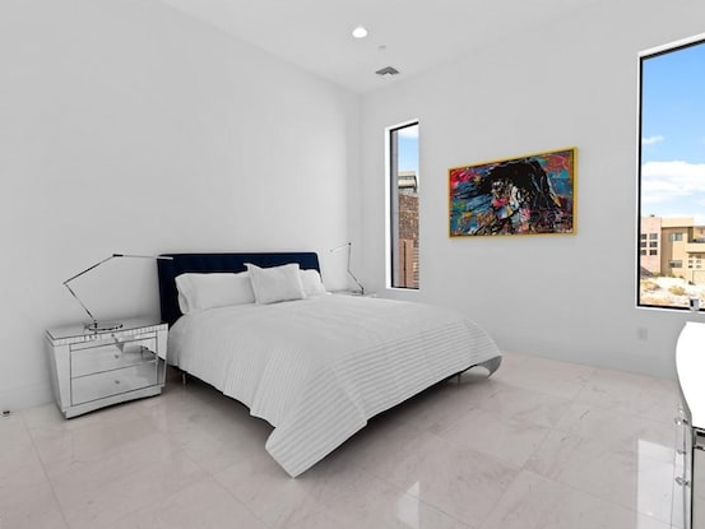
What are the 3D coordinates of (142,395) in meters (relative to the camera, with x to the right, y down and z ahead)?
(-1.56, 0.97, 2.75)

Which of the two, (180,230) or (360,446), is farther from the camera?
(180,230)

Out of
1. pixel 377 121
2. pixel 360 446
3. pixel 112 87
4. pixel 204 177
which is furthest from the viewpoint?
pixel 377 121

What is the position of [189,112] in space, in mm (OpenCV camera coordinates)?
(-1530, -1417, 3494)

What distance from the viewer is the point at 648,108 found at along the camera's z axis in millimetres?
3382

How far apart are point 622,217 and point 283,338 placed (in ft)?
10.2

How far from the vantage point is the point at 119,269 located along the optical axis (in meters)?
3.06

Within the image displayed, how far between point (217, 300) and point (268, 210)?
4.47ft

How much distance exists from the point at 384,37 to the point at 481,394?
348 cm

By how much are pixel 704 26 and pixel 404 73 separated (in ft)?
8.75

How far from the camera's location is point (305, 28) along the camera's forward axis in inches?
147

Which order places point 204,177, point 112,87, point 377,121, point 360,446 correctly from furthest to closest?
point 377,121 → point 204,177 → point 112,87 → point 360,446

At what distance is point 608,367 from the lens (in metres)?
3.52

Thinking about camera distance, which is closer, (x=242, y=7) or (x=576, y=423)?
(x=576, y=423)

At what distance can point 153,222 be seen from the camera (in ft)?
10.7

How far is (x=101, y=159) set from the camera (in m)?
2.94

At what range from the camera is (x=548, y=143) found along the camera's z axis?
3781 millimetres

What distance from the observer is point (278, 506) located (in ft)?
5.32

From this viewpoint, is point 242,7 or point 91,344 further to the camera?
point 242,7

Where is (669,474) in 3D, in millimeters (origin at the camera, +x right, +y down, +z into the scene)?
(1495, 994, 1875)

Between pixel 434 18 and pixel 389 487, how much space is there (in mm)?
3848

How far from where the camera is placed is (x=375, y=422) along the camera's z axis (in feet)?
8.11

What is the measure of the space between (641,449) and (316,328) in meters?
1.90
